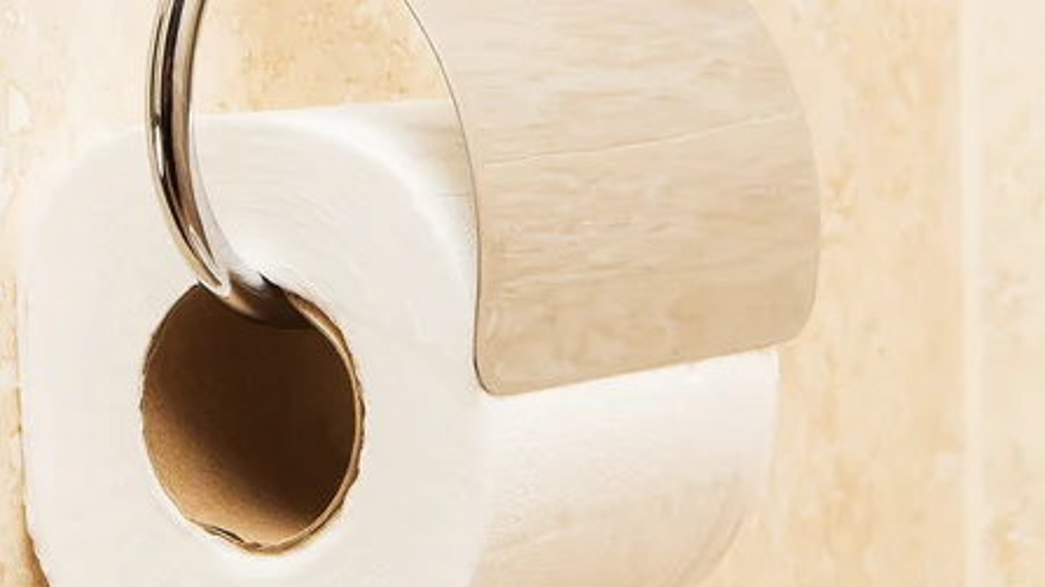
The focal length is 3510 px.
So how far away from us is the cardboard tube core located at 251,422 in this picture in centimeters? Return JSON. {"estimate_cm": 56.1}
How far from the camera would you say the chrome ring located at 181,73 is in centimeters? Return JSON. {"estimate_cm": 51.1}
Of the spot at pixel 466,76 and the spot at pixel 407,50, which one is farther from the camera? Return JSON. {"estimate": "spot at pixel 407,50"}
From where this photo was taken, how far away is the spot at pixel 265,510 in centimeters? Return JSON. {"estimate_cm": 54.1}
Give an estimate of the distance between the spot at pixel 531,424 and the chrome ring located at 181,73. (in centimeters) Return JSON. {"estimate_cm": 7.2}
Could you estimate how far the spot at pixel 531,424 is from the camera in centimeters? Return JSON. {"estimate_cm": 51.1}
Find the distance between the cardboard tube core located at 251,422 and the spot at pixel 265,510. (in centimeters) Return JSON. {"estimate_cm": 2.3}
